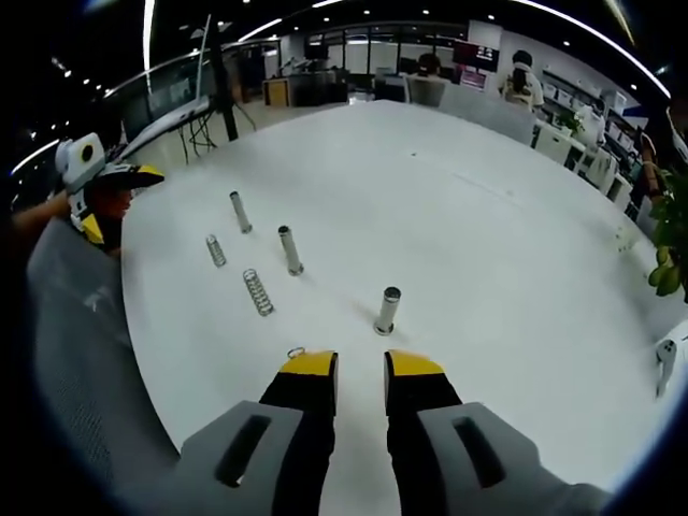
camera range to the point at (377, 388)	6.1 inches
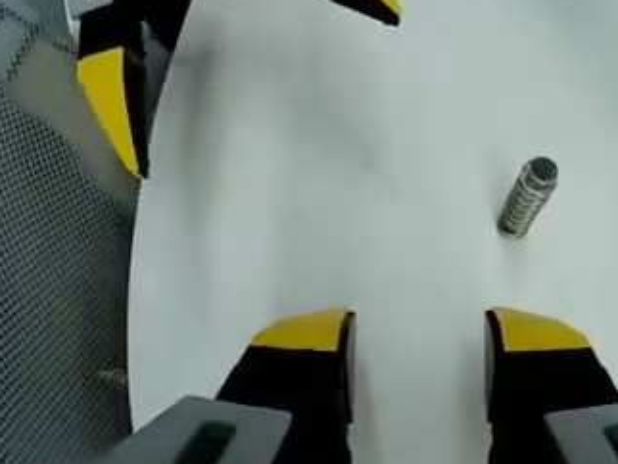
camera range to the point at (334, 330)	4.1 inches
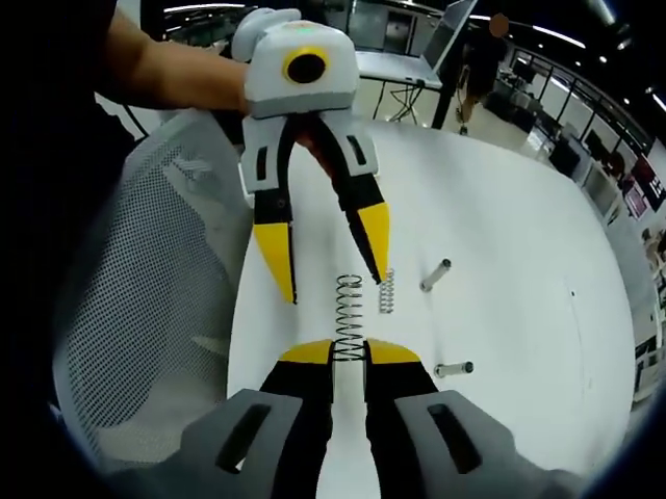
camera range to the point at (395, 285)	9.9 inches
